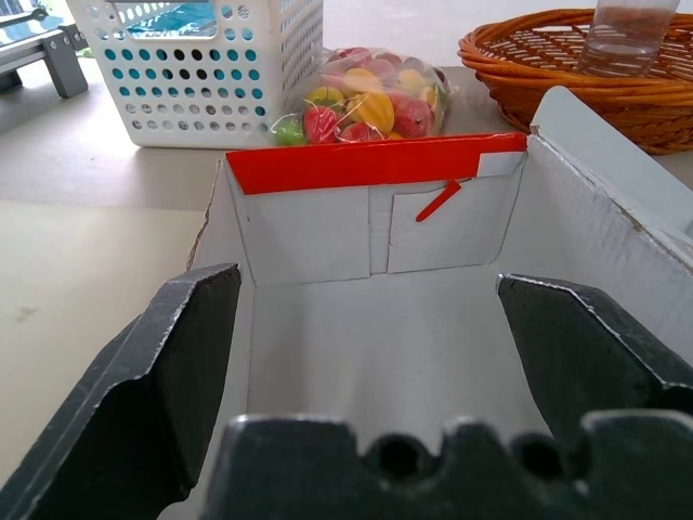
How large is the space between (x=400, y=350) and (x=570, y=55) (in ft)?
1.396

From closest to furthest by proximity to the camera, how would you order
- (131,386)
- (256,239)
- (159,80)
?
(131,386) < (256,239) < (159,80)

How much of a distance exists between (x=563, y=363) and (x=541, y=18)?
0.516 metres

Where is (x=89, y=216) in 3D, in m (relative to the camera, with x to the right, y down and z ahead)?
(-0.185, -0.033, 0.314)

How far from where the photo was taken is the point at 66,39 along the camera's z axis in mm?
492

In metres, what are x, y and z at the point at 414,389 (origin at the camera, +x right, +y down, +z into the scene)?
(0.034, 0.059, 0.196)

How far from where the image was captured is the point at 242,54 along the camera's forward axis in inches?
13.02

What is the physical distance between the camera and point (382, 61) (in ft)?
1.298

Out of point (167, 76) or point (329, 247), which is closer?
point (329, 247)

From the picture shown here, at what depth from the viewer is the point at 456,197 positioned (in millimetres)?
227

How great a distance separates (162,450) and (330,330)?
0.162m

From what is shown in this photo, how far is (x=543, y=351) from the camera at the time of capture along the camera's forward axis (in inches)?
3.29

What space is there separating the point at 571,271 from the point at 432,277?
0.086m

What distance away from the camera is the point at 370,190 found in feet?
0.713

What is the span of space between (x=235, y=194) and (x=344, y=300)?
0.083 metres

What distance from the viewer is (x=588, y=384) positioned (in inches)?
2.75

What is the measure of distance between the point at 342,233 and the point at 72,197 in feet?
0.793

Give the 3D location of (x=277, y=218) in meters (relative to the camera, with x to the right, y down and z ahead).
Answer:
(-0.032, -0.021, 0.219)

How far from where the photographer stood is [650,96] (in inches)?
11.80

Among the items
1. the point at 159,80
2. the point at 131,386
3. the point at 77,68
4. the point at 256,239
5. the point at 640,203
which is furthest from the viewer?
the point at 77,68

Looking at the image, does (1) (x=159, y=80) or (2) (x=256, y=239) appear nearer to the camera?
(2) (x=256, y=239)

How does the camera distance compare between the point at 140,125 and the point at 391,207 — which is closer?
the point at 391,207

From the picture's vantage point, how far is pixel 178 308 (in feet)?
0.222
